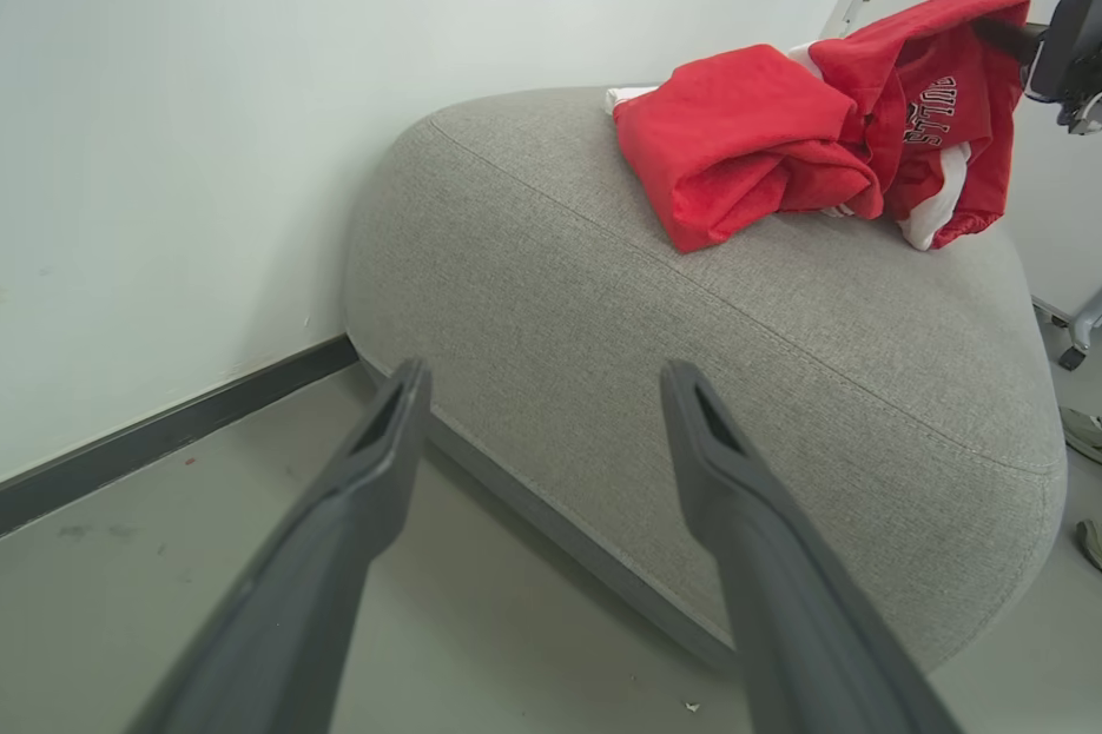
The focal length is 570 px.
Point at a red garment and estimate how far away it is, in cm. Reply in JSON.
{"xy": [760, 136], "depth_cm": 35.8}
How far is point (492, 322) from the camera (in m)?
0.430
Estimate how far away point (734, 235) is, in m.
0.392
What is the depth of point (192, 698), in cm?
5.6
